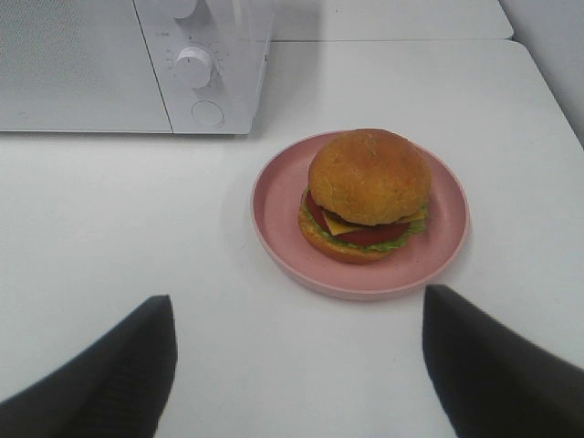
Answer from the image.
Measured from the fingertips, the timer knob seen at <195, 64> is 37.9 centimeters away.
The camera depth at the pink plate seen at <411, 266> is 41.3 centimeters.
Taken left-right from the claw, the round button seen at <207, 113> is located 8.7 centimeters to the left.
To line up with the burger, the gripper must shift right.
Lining my fingers up with the pink plate takes a sideways move of 11.2 centimeters to the right.
Along the gripper's pointing direction, the round button seen at <207, 113> lies ahead of the fingertips by 41.6 centimeters.
